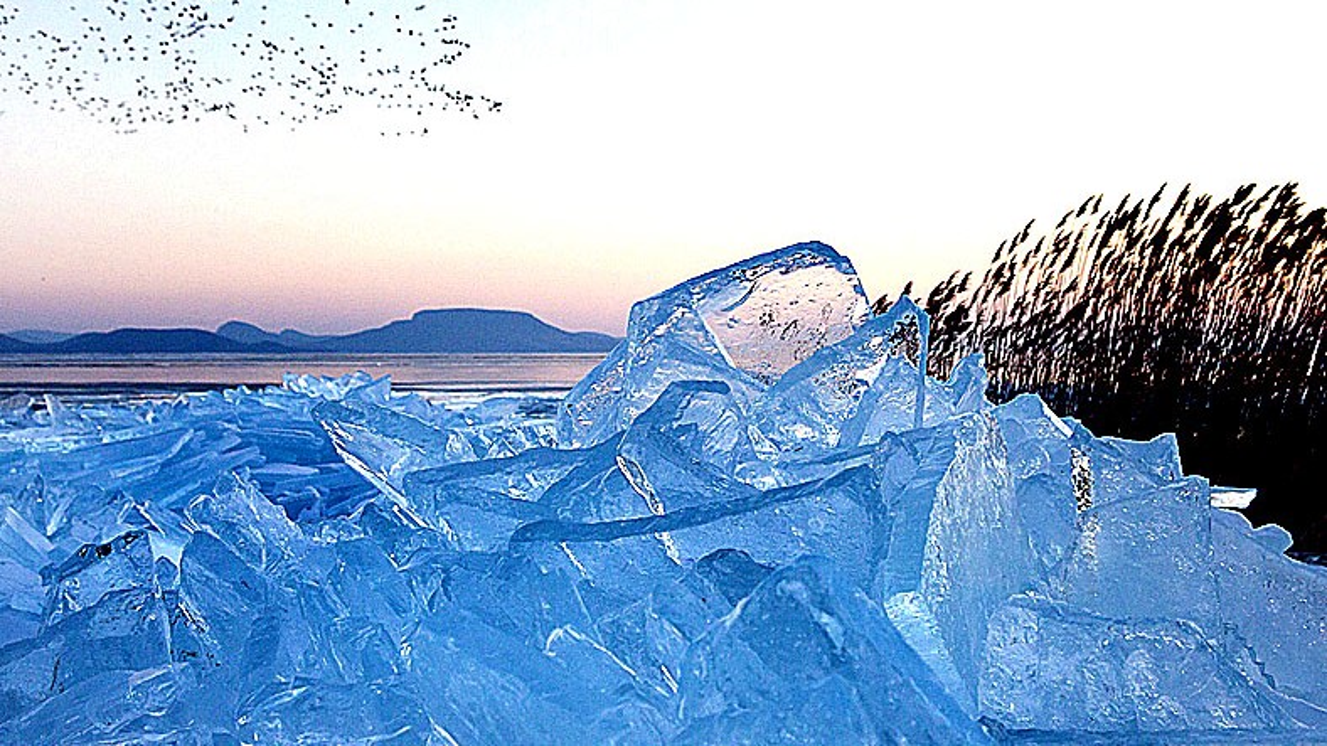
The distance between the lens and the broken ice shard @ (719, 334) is 2.09 m.
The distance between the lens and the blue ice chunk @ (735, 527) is 1.50 m.
